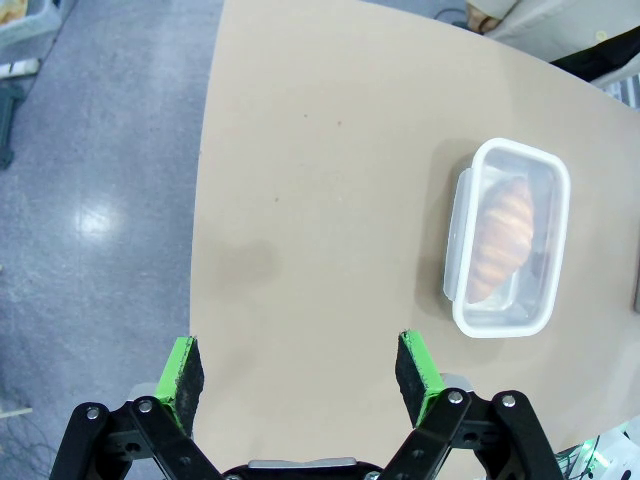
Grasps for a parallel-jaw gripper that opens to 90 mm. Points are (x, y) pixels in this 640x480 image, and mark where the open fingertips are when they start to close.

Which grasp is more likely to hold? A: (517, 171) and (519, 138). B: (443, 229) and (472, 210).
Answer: A

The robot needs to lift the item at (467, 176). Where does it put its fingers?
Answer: [[432, 236], [476, 247]]

